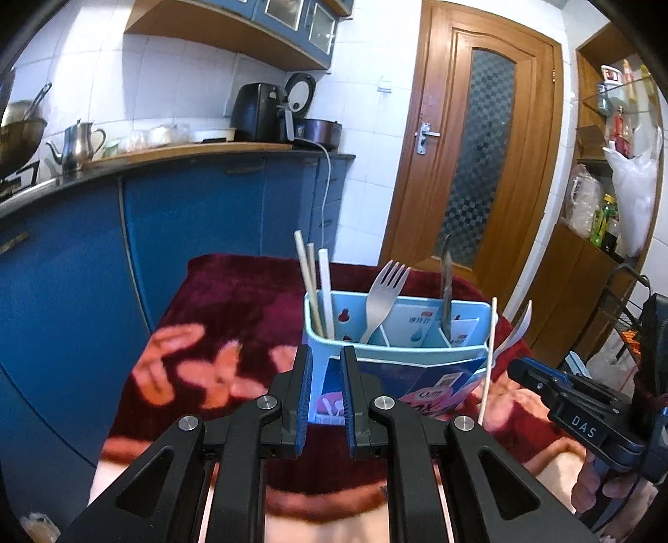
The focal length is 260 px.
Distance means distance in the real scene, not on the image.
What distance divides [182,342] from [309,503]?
0.228 metres

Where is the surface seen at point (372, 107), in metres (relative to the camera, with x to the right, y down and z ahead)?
(0.243, -0.986, 1.169)

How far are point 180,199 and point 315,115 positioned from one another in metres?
1.180

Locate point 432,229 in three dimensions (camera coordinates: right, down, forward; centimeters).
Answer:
(57.8, -31.1, 133.2)

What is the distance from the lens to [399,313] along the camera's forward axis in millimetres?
229

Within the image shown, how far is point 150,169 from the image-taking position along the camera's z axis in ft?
1.256

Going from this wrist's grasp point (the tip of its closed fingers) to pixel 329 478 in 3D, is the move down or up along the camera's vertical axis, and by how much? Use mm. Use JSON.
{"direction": "down", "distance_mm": 125}

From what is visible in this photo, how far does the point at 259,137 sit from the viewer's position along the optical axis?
0.893 m

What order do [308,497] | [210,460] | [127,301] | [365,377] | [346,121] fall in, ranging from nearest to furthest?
[210,460]
[365,377]
[308,497]
[127,301]
[346,121]

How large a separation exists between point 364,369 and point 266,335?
0.595 ft

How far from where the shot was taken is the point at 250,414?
0.071 metres

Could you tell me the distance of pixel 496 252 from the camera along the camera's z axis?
1.231m

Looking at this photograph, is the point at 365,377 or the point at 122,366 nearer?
the point at 365,377

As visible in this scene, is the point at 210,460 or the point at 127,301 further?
the point at 127,301

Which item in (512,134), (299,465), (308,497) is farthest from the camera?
(512,134)

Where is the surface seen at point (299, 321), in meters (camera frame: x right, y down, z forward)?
(-0.040, 0.048, 0.345)

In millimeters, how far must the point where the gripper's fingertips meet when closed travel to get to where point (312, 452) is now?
126

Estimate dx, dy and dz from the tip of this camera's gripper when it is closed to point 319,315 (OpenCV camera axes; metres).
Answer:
(-0.007, -0.011, 0.078)

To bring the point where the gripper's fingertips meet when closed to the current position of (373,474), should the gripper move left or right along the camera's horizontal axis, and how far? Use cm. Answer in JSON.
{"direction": "right", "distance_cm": 3.9}

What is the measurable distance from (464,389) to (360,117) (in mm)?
1455

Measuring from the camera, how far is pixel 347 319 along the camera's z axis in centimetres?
22.9

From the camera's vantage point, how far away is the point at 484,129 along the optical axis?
97.6cm

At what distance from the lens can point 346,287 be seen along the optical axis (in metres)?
0.443

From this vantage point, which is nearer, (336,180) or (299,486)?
(299,486)

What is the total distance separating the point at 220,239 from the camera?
2.207 ft

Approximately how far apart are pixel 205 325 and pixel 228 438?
0.913 feet

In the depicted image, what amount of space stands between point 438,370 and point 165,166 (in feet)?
1.885
